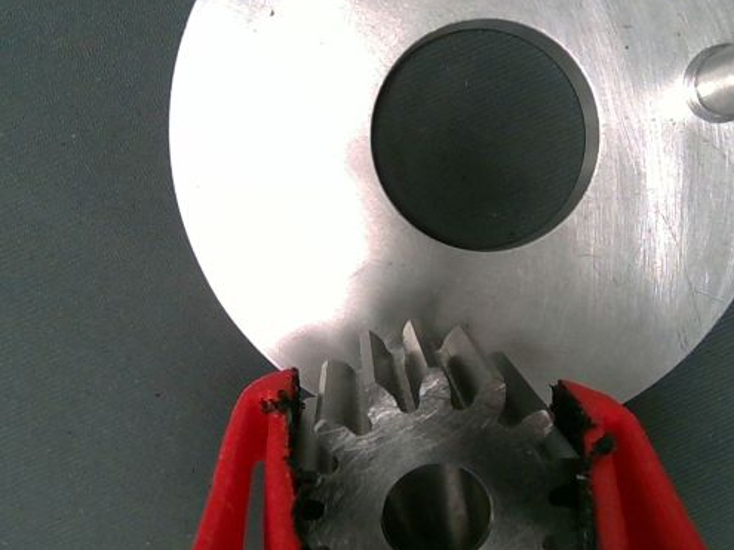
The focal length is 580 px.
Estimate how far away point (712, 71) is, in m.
0.117
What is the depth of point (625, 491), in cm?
7.5
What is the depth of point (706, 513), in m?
0.140
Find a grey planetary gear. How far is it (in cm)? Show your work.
Position in the image: (433, 451)
Edges: (298, 463), (574, 463)
Size in pixels = 574 - 298 = 276 px
Physical size ~ 3.8 cm
Depth = focal length * physical size / size in pixels = 580 * 3.8 / 276 = 8.0 cm
